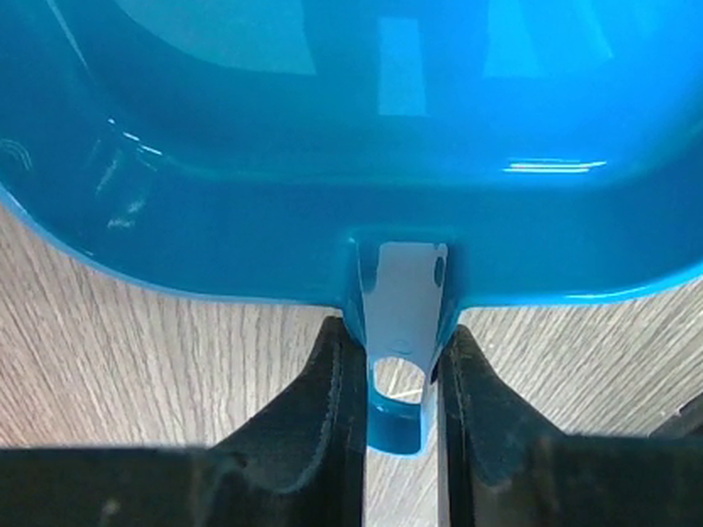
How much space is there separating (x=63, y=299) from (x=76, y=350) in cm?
2.4

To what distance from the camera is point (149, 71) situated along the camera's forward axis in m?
0.107

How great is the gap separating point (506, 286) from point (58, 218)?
0.070 meters

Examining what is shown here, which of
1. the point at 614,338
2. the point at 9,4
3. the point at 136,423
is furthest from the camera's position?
the point at 136,423

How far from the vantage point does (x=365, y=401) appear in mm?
99

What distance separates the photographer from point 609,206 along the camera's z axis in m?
0.112

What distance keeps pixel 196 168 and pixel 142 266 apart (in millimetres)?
21

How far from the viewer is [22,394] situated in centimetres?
19.6

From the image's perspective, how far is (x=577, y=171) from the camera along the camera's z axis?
116mm

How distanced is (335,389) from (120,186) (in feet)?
0.163

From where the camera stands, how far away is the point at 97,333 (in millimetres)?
171

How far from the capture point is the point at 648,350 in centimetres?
18.4

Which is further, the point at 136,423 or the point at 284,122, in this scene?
the point at 136,423

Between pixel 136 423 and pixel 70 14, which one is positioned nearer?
pixel 70 14

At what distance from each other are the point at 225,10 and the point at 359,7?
0.063ft

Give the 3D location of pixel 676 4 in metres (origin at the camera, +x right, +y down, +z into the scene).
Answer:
(0.048, -0.038, 0.092)

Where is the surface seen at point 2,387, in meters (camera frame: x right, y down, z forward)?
(-0.096, 0.034, 0.193)

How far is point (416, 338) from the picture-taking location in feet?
0.420

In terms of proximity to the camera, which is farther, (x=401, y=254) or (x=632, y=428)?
(x=632, y=428)

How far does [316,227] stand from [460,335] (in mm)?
36

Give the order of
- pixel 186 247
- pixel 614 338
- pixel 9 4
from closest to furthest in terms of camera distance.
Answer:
1. pixel 9 4
2. pixel 186 247
3. pixel 614 338

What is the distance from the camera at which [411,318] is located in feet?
0.411

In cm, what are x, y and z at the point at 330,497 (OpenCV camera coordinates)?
(-0.2, 2.1, 6.1)
